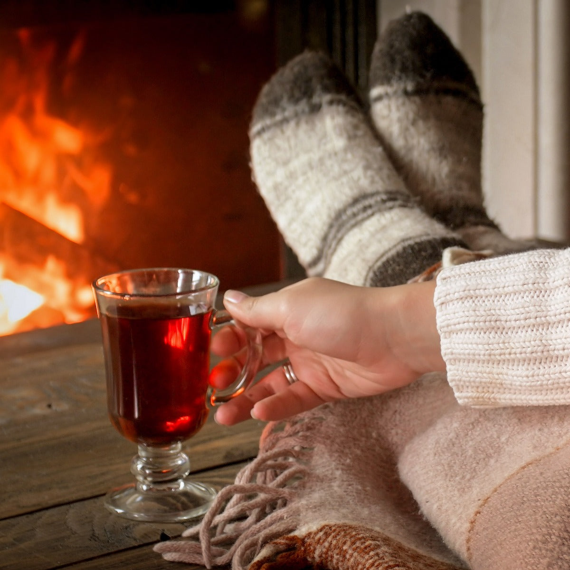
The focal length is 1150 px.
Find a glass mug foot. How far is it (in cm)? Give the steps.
Position in the image: (161, 502)
Edge pixels: (105, 504), (213, 499)
Size in pixels = √((213 − 105)² + (504 − 499)²) = 108 px
True size ≈ 6.3 cm
Depth = focal length × true size ÷ size in pixels = 1150 × 6.3 ÷ 108 = 67.1 cm
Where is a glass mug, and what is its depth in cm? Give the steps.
Position in the image: (163, 382)
Edge pixels: (163, 267), (163, 520)
Size in pixels = 520 − 267 = 253 px
True size ≈ 14.8 cm
Depth = focal length × true size ÷ size in pixels = 1150 × 14.8 ÷ 253 = 67.3 cm
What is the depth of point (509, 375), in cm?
66.8
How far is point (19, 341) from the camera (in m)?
1.000
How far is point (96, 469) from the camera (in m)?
0.726
